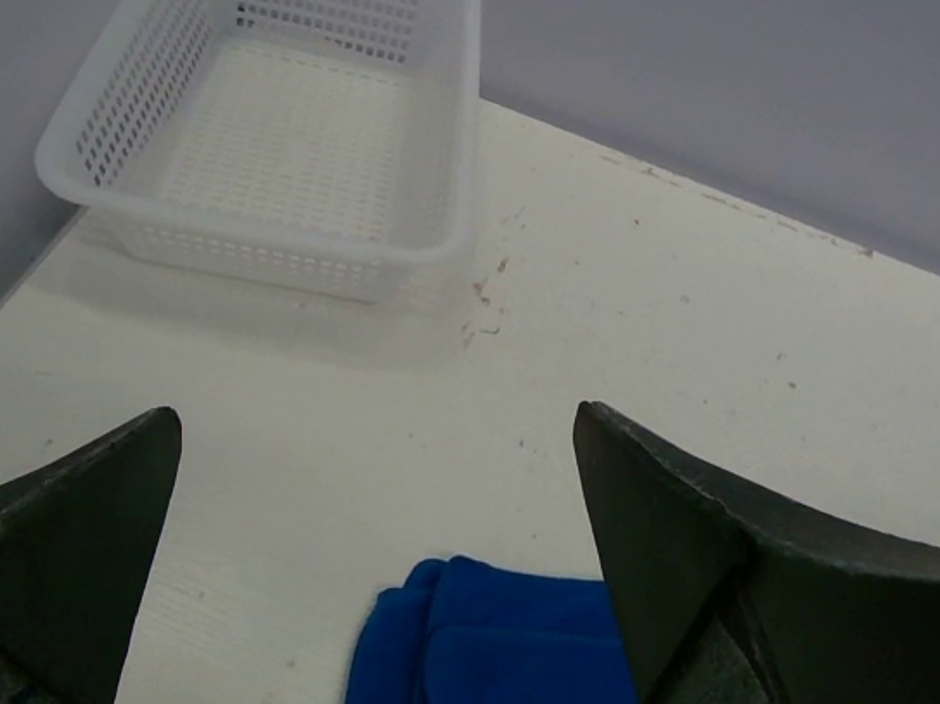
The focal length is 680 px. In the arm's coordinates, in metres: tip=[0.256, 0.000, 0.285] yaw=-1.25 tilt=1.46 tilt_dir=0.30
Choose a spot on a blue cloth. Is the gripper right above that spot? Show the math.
Blue cloth: at (476, 635)
Going straight down, the gripper lands at: (300, 631)
Gap right in the image ≈ 0.098 m
Gap up in the image ≈ -0.001 m
Image right, in the arm's axes = (cos(yaw), sin(yaw)) = (cos(-1.25), sin(-1.25)) = (0.315, -0.949)
Image up, in the arm's axes = (-sin(yaw), cos(yaw)) = (0.949, 0.315)
Move = gap right * image right + gap up * image up = 0.098 * (0.315, -0.949) + (-0.001) * (0.949, 0.315) = (0.030, -0.093) m
New position = tip + move = (0.256, 0.000) + (0.030, -0.093) = (0.286, -0.093) m
Length of the move = sqrt(0.030^2 + (-0.093)^2) = 0.098 m
Lined up (within 0.02 m)? 0.098 >= 0.02, so no
